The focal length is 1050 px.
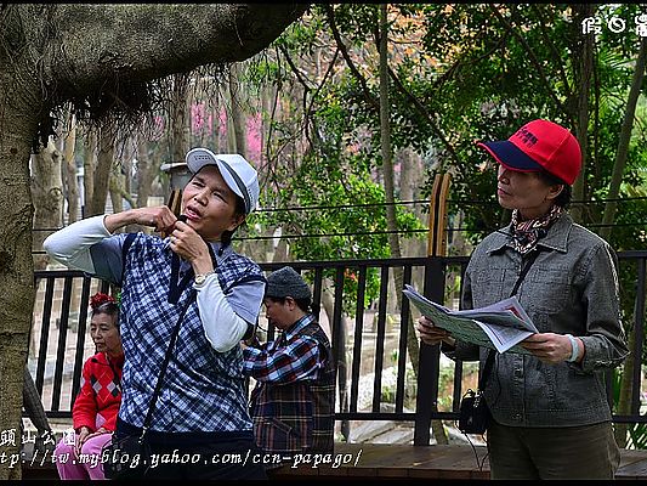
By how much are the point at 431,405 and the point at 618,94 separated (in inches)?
187

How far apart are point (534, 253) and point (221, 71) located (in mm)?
1131

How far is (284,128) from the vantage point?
10737 millimetres

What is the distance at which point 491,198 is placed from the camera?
847 centimetres

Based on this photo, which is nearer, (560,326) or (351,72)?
(560,326)

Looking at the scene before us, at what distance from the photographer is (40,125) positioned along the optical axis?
3.31 metres

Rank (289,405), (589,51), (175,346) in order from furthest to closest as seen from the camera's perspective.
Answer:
(589,51) → (289,405) → (175,346)

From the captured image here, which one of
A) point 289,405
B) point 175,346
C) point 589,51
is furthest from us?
point 589,51

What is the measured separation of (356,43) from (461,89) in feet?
3.11

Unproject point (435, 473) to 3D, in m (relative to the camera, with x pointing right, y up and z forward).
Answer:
(0.51, -1.05, 4.79)

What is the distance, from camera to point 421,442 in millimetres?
5430

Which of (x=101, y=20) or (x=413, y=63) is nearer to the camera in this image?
(x=101, y=20)

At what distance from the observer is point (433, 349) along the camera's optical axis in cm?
536

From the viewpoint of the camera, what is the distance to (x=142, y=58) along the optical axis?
9.79ft

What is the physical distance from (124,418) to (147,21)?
3.64 feet

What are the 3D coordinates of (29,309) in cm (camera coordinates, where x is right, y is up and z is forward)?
(-89, -20, 321)

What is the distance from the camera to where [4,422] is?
3147mm

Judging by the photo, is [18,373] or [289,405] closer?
[18,373]

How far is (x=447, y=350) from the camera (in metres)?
3.46

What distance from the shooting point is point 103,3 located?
303cm

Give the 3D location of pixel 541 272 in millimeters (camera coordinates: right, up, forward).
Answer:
(637, -87, 3064)

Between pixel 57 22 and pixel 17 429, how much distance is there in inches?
48.3

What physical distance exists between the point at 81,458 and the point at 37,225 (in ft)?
28.6
